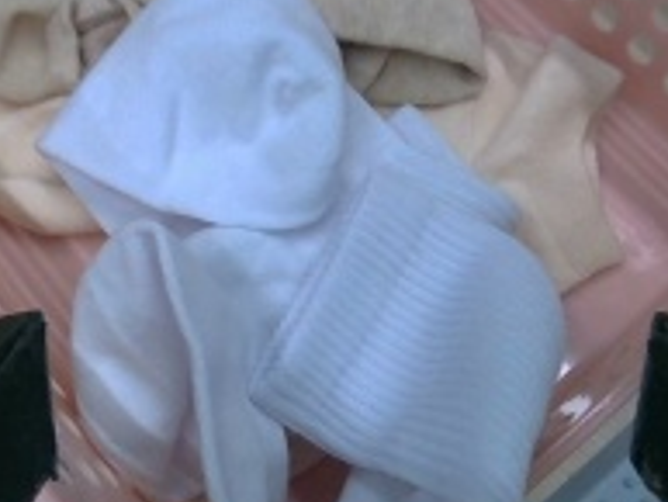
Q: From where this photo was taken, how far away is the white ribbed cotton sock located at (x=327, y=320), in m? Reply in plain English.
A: From the viewpoint of this photo, the white ribbed cotton sock located at (x=327, y=320) is 0.186 m away.
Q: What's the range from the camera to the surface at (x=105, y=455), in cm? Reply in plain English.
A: From the viewpoint of this photo, the surface at (x=105, y=455) is 18.0 cm away.
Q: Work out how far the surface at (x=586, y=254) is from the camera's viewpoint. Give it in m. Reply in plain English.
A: The camera is separated from the surface at (x=586, y=254) by 0.228 m.
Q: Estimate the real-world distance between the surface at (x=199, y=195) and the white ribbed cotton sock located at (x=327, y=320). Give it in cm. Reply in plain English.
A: The 3D distance between the surface at (x=199, y=195) and the white ribbed cotton sock located at (x=327, y=320) comes to 4.8 cm.
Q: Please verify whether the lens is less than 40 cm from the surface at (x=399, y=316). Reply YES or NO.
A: YES
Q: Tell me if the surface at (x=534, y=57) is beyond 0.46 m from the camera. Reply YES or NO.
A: NO
